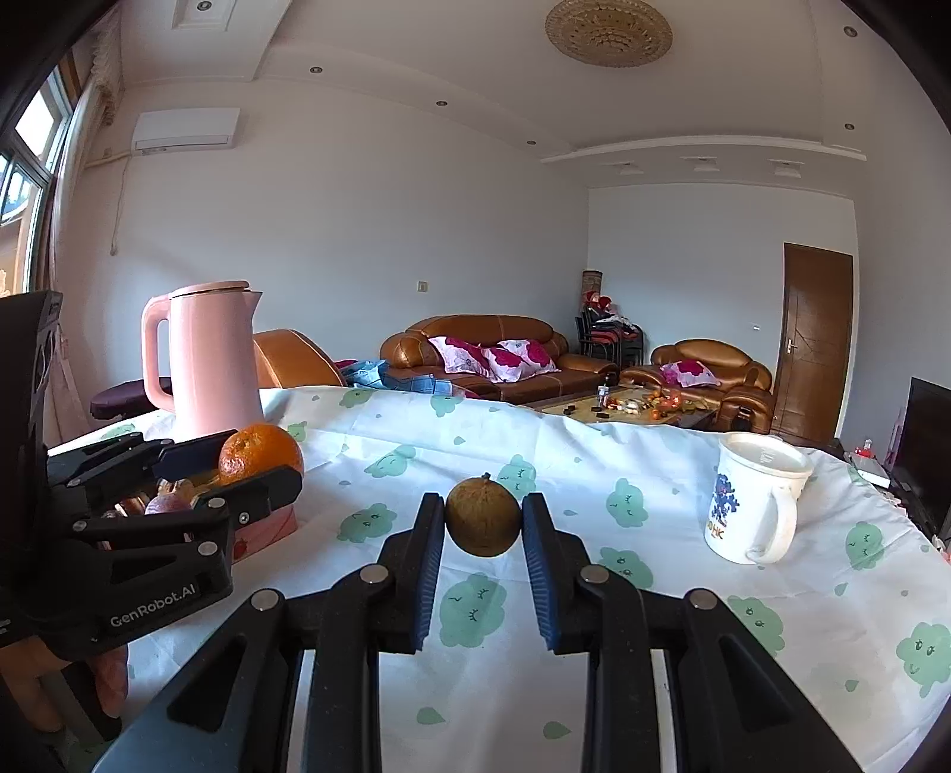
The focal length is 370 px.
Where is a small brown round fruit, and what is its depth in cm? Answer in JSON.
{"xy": [483, 516], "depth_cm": 11.4}
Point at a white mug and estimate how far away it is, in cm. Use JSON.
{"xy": [755, 500], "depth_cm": 22.3}
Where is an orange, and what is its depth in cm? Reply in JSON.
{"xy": [260, 452], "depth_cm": 14.7}
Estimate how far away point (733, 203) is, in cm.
290.3
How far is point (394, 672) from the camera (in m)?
0.159
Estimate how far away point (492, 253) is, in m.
3.404
